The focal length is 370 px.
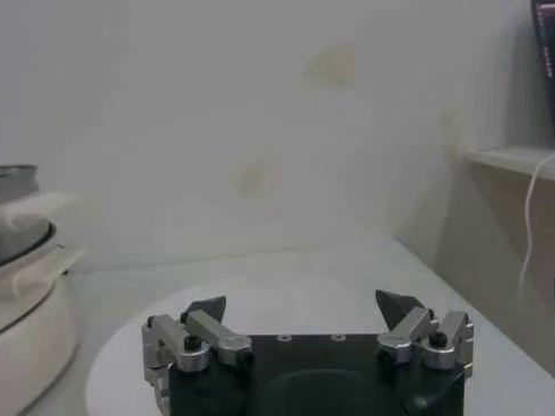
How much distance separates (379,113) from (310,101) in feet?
0.42

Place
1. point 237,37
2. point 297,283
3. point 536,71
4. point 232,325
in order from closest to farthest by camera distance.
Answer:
point 232,325 → point 297,283 → point 237,37 → point 536,71

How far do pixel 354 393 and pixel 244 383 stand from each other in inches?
1.54

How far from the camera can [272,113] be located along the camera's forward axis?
0.65m

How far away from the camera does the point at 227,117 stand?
25.45 inches

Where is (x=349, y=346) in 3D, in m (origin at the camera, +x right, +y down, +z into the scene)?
(0.031, 0.059, 0.157)

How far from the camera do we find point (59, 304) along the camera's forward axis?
42.0 cm

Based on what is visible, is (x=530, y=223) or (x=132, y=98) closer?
(x=132, y=98)

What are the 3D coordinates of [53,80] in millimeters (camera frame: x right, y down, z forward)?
(-362, -206, 610)

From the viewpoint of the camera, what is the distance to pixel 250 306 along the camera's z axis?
51.0 cm

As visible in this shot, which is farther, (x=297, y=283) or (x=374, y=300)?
(x=297, y=283)

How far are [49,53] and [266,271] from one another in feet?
1.62

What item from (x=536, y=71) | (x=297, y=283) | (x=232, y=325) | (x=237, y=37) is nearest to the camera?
(x=232, y=325)

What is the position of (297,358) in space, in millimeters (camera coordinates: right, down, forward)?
(8, 61, 149)

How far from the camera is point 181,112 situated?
0.64 metres

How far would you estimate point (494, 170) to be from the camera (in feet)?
2.32

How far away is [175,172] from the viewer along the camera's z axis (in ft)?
2.16

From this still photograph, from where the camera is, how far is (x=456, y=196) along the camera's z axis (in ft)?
2.34

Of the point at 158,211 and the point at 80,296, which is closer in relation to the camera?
the point at 80,296

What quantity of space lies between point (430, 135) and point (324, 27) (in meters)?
0.27

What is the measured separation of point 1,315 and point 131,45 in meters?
0.45

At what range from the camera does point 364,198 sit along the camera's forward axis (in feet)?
2.29

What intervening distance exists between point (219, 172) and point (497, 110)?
52.7 centimetres
